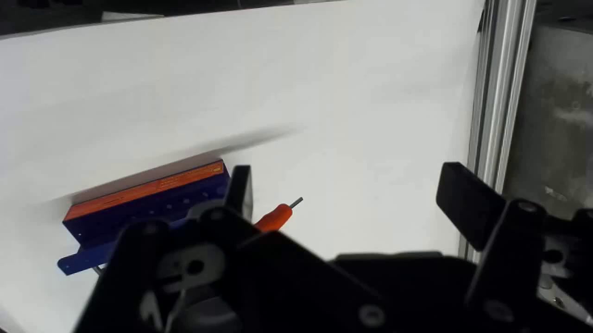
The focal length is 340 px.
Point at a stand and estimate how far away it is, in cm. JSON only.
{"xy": [143, 203], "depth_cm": 43.1}
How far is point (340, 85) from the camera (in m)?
0.473
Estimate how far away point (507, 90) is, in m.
0.535
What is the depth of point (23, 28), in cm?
34.4
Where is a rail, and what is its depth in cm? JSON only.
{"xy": [497, 92], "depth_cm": 53.2}
